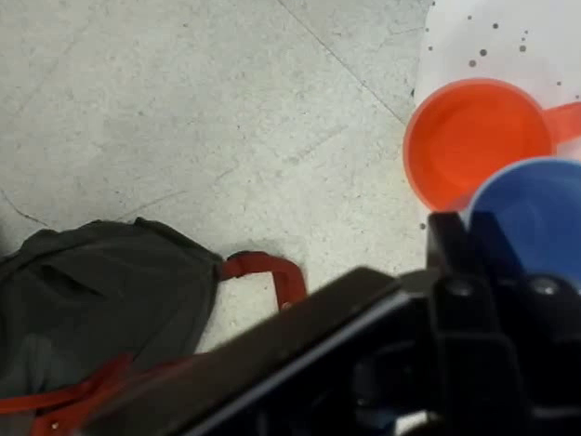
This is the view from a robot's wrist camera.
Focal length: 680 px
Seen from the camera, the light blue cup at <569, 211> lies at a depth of 190 mm.
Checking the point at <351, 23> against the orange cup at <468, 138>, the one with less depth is the orange cup at <468, 138>.
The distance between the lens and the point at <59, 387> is 688 mm.
